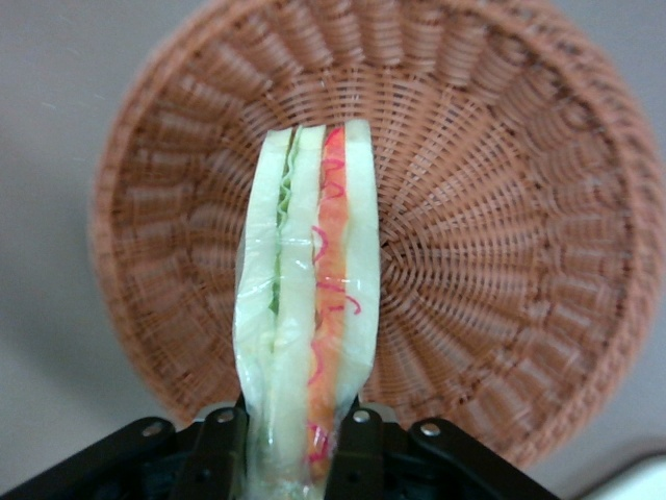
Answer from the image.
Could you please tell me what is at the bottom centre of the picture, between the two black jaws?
It is a sandwich in clear plastic wrapping.
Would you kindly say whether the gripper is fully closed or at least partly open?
Partly open
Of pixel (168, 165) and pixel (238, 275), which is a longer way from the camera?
Pixel (168, 165) is farther.
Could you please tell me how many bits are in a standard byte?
Eight bits
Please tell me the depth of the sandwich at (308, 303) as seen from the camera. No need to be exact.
Roughly 135 millimetres.
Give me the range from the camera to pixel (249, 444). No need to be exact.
Close to 124 millimetres.
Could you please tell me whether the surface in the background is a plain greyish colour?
Yes, it is.
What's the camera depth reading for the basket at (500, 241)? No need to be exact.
Close to 237 millimetres.
